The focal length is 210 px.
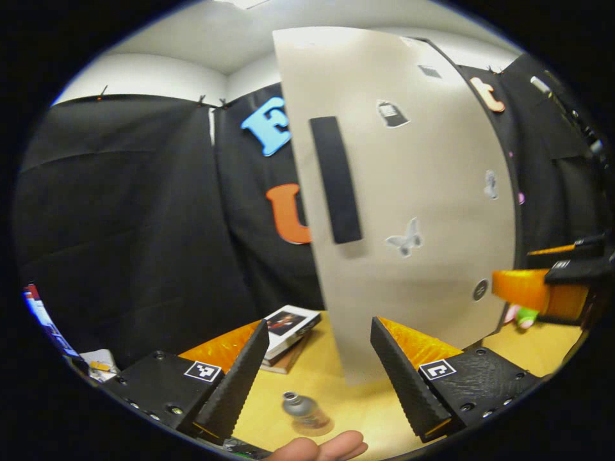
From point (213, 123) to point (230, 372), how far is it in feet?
4.02

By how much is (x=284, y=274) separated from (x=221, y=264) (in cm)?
29.2

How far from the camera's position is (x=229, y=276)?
0.88m

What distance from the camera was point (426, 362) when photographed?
0.07 m

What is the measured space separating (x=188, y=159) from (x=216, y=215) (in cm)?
33.5

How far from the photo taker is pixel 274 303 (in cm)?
93.2

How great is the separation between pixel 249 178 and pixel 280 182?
16.3 cm

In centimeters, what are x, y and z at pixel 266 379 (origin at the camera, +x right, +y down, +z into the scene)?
(-12.9, 47.9, 42.7)

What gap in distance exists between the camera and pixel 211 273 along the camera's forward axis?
816mm

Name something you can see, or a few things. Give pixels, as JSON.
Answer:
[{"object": "table", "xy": [530, 346]}, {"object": "pale cabinet door", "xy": [414, 192]}, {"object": "small metal-capped bottle", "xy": [301, 410]}]

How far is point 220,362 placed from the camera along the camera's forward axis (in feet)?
0.27

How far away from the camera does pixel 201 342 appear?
705 mm

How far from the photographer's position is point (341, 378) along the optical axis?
397 millimetres

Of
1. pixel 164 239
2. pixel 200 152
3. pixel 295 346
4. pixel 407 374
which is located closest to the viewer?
pixel 407 374

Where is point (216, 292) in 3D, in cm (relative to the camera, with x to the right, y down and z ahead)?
(-41.6, 31.2, 82.0)

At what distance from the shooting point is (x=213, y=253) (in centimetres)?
83.8

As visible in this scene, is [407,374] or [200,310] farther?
[200,310]

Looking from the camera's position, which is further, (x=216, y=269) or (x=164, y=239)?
(x=216, y=269)
